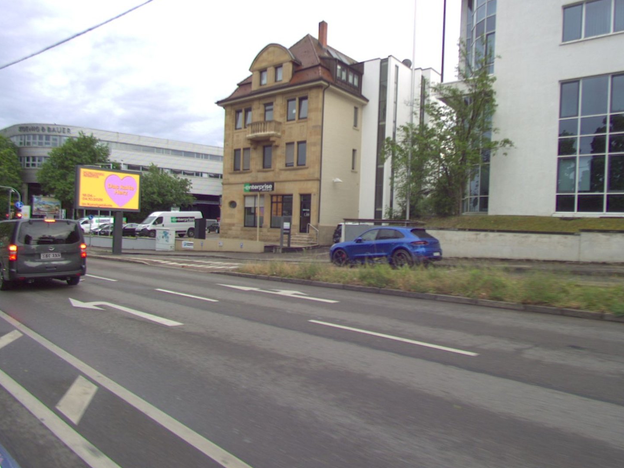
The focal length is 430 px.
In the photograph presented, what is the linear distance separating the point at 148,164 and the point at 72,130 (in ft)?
42.7

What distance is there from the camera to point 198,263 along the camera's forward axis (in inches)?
913

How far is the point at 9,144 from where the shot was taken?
71.7 m

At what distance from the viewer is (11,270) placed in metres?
11.1

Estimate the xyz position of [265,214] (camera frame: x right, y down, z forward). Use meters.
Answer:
(-4.01, -1.68, 38.12)

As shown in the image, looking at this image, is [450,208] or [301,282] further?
[450,208]

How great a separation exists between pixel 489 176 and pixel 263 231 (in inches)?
668

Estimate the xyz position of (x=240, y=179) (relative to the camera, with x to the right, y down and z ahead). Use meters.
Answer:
(-5.61, -4.21, 34.34)

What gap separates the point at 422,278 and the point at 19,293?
10358mm

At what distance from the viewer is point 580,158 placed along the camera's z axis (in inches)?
755

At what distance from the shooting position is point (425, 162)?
66.7 feet

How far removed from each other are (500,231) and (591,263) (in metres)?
3.64

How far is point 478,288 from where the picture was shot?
30.6ft

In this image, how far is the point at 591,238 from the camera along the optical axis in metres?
15.5

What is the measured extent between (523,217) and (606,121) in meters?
5.22

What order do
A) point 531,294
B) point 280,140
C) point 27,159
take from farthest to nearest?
point 27,159, point 280,140, point 531,294

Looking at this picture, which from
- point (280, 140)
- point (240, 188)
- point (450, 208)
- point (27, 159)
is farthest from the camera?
point (27, 159)

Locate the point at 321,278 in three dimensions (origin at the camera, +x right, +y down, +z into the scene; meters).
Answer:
(0.28, 1.24, 12.60)

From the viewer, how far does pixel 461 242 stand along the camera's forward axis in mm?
18835

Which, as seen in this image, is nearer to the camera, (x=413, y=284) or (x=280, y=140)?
(x=413, y=284)

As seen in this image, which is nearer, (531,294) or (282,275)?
(531,294)

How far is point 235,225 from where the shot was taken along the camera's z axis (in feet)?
114

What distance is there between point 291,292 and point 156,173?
71.2 metres
